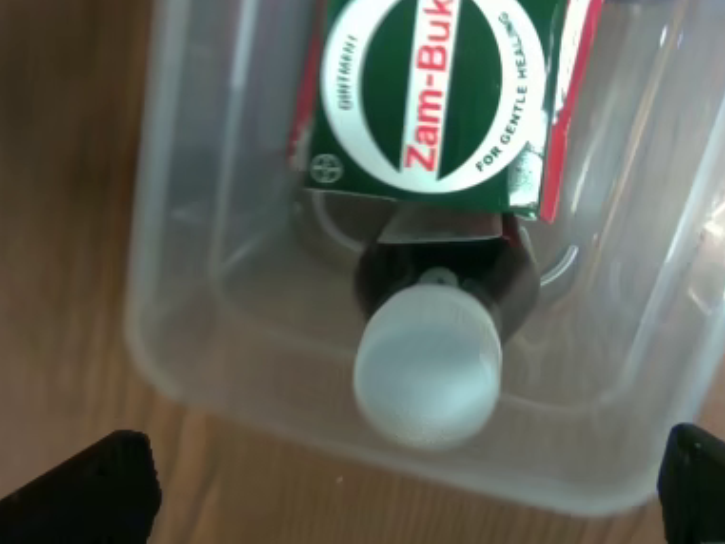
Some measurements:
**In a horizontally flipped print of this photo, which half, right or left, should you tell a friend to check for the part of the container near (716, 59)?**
Left

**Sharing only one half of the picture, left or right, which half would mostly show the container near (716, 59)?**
Right

